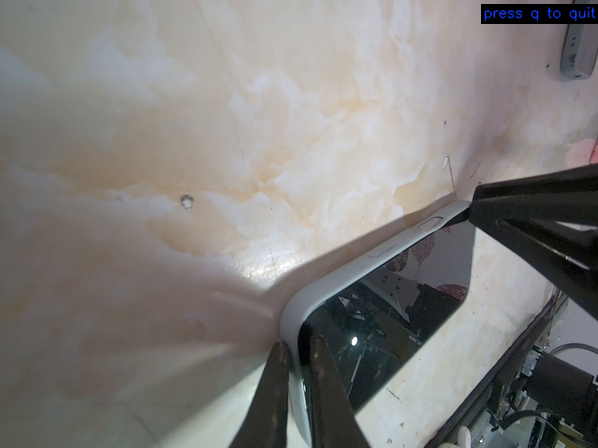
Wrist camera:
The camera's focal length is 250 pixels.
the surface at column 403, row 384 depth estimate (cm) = 18
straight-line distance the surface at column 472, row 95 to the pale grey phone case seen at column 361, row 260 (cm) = 12
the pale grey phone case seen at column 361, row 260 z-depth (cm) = 12
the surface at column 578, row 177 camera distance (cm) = 13
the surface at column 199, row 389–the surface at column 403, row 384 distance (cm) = 15
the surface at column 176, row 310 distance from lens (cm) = 8
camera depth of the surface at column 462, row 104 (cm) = 14
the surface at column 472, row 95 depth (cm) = 15
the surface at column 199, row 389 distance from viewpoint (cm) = 9
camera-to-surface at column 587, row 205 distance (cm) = 11
